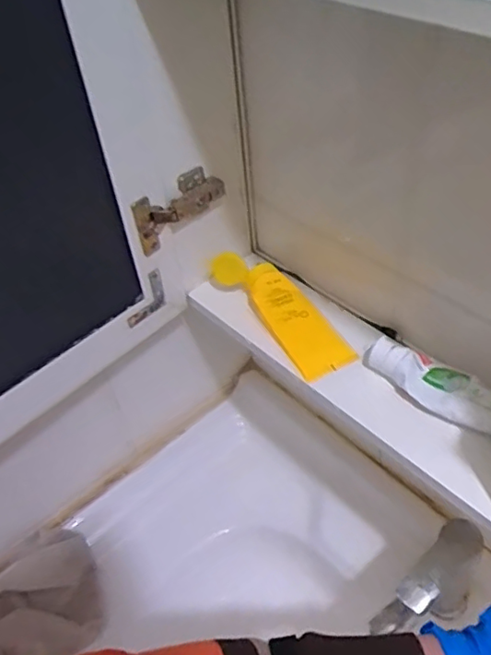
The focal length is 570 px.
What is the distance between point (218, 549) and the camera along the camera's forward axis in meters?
0.811

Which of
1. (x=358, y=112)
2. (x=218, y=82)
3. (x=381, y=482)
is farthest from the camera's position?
(x=381, y=482)

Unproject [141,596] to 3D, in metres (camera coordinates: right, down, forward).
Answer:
(-0.135, 0.351, 0.765)

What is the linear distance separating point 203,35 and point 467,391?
0.417m

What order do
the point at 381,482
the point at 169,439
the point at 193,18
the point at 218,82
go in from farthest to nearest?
the point at 169,439 > the point at 381,482 > the point at 218,82 > the point at 193,18

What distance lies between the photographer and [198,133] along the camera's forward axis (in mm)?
631

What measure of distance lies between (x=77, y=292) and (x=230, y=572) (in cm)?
46.3

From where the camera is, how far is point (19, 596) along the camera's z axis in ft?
2.331

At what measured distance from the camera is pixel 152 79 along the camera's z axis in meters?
0.556

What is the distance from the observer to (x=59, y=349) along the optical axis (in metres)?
0.566

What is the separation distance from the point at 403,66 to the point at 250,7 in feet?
0.617

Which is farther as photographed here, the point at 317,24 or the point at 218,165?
the point at 218,165

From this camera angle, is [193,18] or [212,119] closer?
[193,18]

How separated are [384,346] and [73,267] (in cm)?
29.8

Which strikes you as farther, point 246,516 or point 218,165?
point 246,516

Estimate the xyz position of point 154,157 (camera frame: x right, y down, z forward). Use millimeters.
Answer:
(-100, -187, 632)

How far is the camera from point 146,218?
1.880ft

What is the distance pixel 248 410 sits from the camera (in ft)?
3.018

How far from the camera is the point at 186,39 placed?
0.538 m

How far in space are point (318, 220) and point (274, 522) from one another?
43.9 centimetres

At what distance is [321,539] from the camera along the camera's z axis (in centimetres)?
80.4

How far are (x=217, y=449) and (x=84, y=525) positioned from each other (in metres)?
0.214

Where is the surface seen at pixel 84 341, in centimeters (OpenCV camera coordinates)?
(-16.2, 1.4, 58.8)
